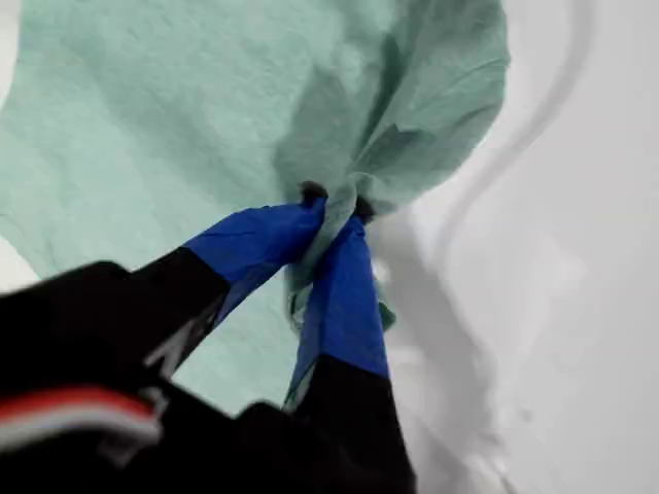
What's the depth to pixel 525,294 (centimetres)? It's 23.9 cm away.
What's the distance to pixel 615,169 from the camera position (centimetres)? About 21.5 cm.
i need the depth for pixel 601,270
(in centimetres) Around 22.9 cm.
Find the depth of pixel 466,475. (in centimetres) The depth is 28.6 cm.
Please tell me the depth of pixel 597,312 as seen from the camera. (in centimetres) 23.5 cm or so.
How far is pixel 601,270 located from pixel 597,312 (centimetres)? My estimate is 2.1 cm.
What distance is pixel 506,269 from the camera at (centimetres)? Depth: 23.7 cm.
